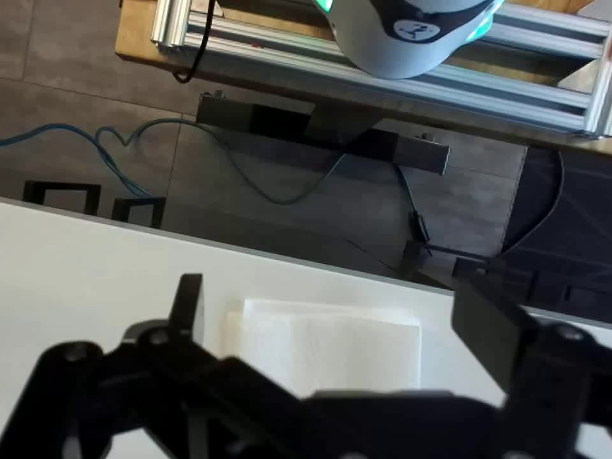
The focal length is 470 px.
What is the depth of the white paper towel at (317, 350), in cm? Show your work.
True span: about 17.4 cm
Edges: (222, 344), (419, 357)
Span in the image = sqrt((419 - 222)^2 + (357 - 344)^2) = 197 px
Distance from the camera = focal length * true span / span in the image = 470 * 17.4 / 197 = 41.5 cm
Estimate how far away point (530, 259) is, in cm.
122.6
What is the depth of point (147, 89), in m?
1.27
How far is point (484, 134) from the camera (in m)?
0.55
